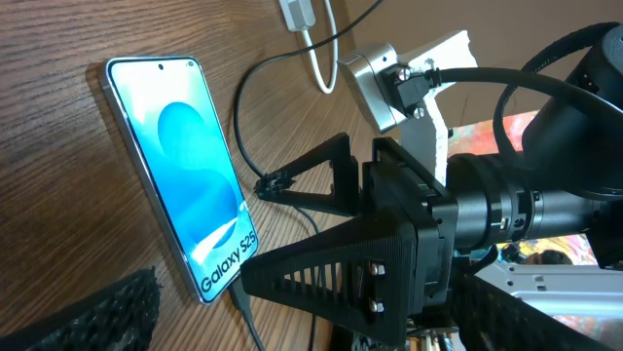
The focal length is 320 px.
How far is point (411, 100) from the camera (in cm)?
14.4
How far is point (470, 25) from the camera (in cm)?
69.9
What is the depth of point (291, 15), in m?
0.372
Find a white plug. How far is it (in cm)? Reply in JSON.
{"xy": [299, 19], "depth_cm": 37.5}
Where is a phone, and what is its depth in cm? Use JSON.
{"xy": [157, 92], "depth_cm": 17.3}
